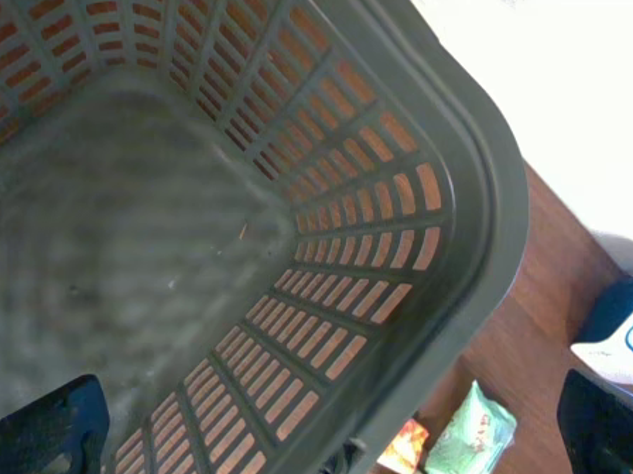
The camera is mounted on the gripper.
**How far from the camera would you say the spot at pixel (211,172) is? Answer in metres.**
0.42

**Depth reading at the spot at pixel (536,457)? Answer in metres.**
0.54

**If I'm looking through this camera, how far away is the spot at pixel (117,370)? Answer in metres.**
0.39

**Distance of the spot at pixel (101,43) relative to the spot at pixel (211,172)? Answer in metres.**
0.13

